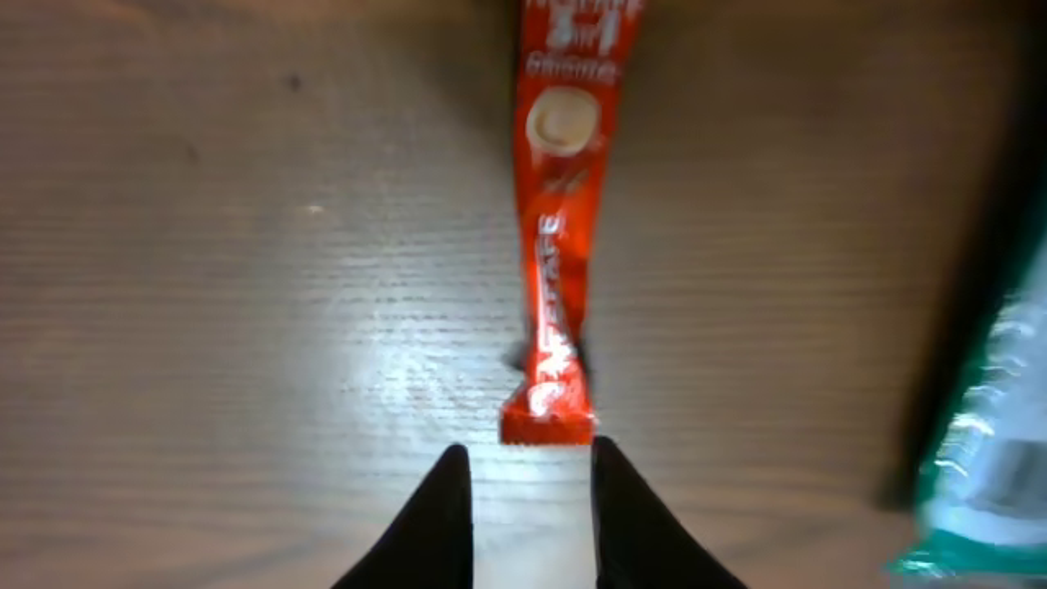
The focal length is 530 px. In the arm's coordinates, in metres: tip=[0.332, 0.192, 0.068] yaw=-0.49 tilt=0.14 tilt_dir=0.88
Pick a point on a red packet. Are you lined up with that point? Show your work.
Red packet: at (579, 31)
Going straight down, the gripper lands at: (512, 326)
Offset right in the picture ~ 0.017 m
Offset up in the picture ~ 0.086 m
Picture right, in the arm's axes = (cos(yaw), sin(yaw)) = (cos(-0.49), sin(-0.49)) = (0.882, -0.471)
Picture up, in the arm's axes = (-sin(yaw), cos(yaw)) = (0.471, 0.882)
Move = offset right * picture right + offset up * picture up = 0.017 * (0.882, -0.471) + 0.086 * (0.471, 0.882) = (0.055, 0.068) m
Target = tip + move = (0.332, 0.192) + (0.055, 0.068) = (0.387, 0.260) m
Length of the move = sqrt(0.055**2 + 0.068**2) = 0.087 m
Lined up (within 0.02 m)? 0.087 >= 0.02, so no
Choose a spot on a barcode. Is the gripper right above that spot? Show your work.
Barcode: at (1011, 493)
Going straight down, the gripper lands at: (512, 326)
Offset right in the picture ~ 0.156 m
Offset up in the picture ~ -0.047 m
Picture right, in the arm's axes = (cos(yaw), sin(yaw)) = (cos(-0.49), sin(-0.49)) = (0.882, -0.471)
Picture up, in the arm's axes = (-sin(yaw), cos(yaw)) = (0.471, 0.882)
Move = offset right * picture right + offset up * picture up = 0.156 * (0.882, -0.471) + (-0.047) * (0.471, 0.882) = (0.115, -0.115) m
Target = tip + move = (0.332, 0.192) + (0.115, -0.115) = (0.447, 0.077) m
Length of the move = sqrt(0.115**2 + (-0.115)**2) = 0.163 m
Lined up (within 0.02 m)? 0.163 >= 0.02, so no
